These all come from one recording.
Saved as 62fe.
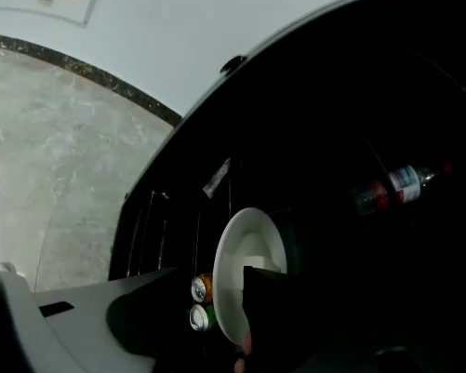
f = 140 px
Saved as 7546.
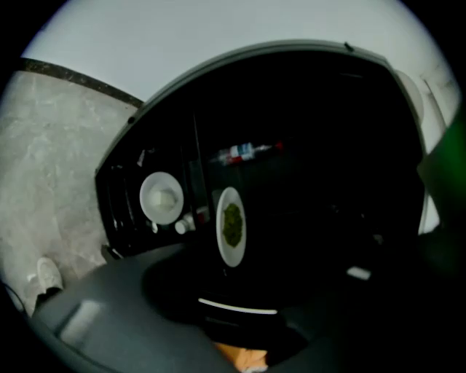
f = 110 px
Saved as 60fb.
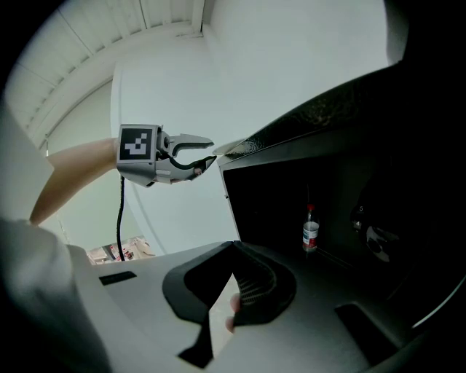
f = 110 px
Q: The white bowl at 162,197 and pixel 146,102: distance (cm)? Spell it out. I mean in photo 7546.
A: twenty-two centimetres
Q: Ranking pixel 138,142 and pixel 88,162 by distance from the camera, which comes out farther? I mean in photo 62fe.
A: pixel 138,142
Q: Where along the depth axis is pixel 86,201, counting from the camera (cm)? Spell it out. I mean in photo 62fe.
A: thirty-two centimetres
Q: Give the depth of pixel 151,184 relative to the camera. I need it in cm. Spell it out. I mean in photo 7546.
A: twenty-five centimetres
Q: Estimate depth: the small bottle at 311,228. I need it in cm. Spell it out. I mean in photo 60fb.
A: thirty-five centimetres
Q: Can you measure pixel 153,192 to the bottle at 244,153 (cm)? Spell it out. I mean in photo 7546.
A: twenty-nine centimetres
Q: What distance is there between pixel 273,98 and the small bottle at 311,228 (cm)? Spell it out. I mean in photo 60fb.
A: sixty centimetres
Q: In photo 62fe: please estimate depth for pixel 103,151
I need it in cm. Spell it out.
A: forty-two centimetres
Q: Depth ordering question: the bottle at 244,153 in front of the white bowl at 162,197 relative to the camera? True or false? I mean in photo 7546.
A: false
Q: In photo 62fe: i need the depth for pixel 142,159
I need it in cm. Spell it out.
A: fifty-four centimetres
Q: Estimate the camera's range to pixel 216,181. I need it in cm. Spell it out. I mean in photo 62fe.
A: twenty-one centimetres
